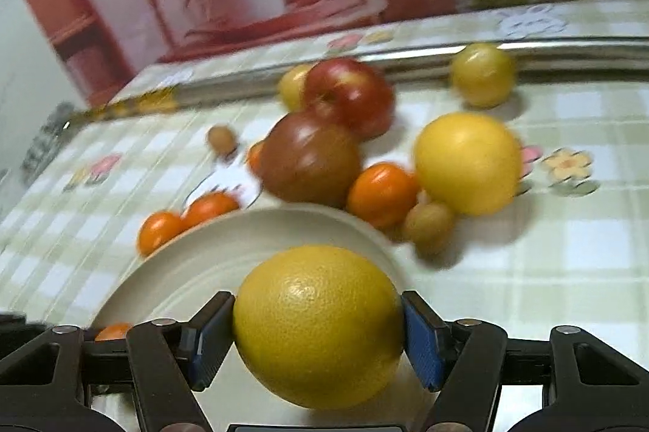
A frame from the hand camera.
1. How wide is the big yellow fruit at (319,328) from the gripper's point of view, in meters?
0.049 meters
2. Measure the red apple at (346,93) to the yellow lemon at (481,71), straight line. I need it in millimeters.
97 millimeters
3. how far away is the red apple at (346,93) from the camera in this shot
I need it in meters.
0.312 meters
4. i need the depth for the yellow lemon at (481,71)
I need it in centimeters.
29.7 centimeters
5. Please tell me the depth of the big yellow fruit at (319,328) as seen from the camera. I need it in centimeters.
11.6 centimeters
